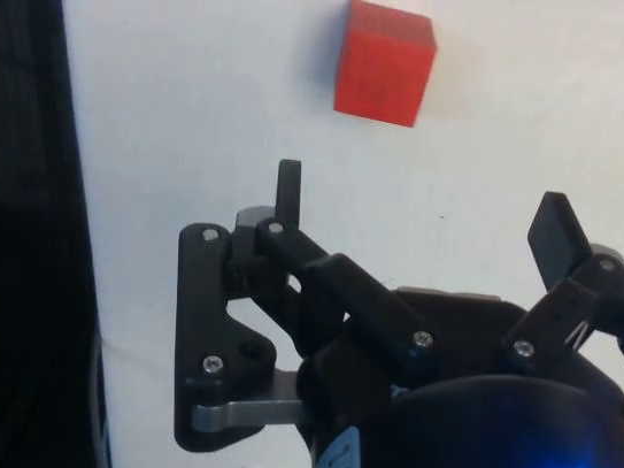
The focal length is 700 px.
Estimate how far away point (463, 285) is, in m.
0.56
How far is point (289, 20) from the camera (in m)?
0.43
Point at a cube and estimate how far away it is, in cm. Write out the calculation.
Location: (387, 52)
Endpoints: (341, 54), (429, 73)
Size in pixels = sqrt((429 - 341)^2 + (73 - 54)^2) = 90 px
Physical size: about 5.0 cm
Depth = focal length * physical size / size in pixels = 700 * 5.0 / 90 = 38.9 cm
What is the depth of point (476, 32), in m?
0.43
